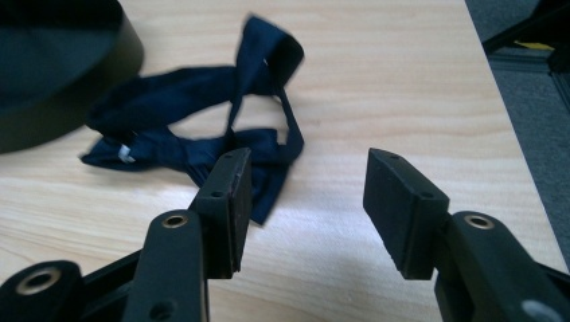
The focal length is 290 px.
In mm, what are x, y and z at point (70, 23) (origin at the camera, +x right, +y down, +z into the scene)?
(-202, -130, 273)

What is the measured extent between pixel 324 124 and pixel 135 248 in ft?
0.406

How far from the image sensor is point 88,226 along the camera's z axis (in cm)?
15.3

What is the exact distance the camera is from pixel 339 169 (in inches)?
6.29

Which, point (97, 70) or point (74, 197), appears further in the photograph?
point (97, 70)

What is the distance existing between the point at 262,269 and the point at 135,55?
18.5cm

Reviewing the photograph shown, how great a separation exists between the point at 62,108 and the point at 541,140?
1.200 meters

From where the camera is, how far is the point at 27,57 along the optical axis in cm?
25.0

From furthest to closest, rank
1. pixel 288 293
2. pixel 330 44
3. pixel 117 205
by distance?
pixel 330 44 → pixel 117 205 → pixel 288 293

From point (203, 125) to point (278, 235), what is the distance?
3.50 inches

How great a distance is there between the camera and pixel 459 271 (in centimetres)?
6.4

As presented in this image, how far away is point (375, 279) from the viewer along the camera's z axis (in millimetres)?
127

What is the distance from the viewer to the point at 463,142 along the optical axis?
0.162m

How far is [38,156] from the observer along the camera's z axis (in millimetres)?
185

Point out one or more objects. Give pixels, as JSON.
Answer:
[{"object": "dark blue bow tie", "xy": [202, 126]}]

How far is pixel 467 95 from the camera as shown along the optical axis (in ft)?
0.594

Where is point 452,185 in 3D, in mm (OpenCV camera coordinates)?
(86, 13, 149)
